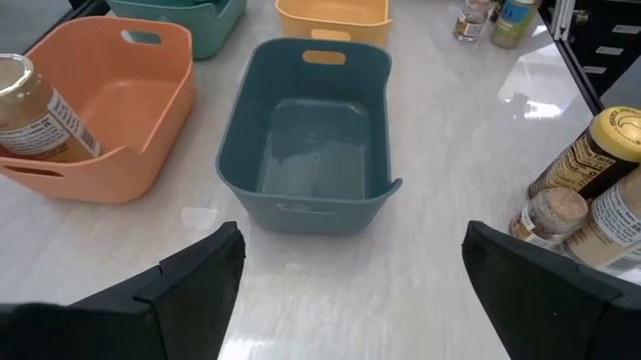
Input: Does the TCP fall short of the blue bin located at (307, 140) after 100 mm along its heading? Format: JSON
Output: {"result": true}
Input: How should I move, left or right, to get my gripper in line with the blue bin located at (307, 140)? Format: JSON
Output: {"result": "left"}
